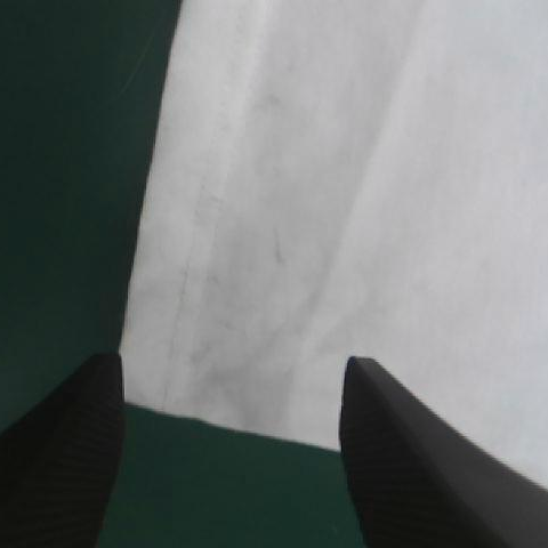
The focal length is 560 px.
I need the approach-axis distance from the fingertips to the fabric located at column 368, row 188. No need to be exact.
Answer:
0.03 meters
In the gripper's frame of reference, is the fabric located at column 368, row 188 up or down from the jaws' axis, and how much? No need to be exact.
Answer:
up 0.04 meters
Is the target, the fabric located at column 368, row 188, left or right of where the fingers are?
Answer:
right
